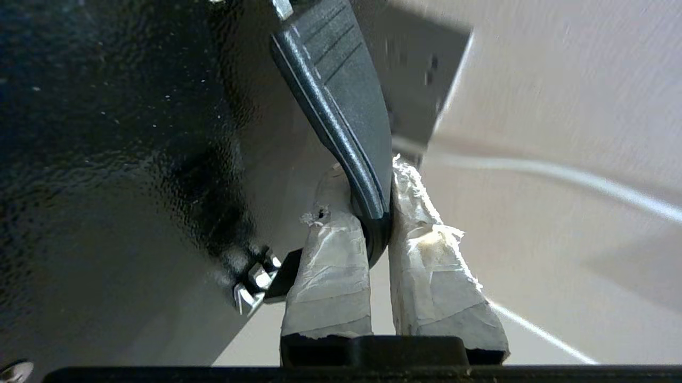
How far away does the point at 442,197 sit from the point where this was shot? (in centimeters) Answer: Looks like 43.1 centimeters.
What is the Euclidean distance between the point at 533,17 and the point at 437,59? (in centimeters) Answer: Estimated: 8.2 centimeters.
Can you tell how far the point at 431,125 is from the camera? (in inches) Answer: Roughly 14.4 inches.
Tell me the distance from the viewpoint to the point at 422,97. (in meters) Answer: It's roughly 0.346 meters from the lens.
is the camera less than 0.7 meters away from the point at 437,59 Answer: yes
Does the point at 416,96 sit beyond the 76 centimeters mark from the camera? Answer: no
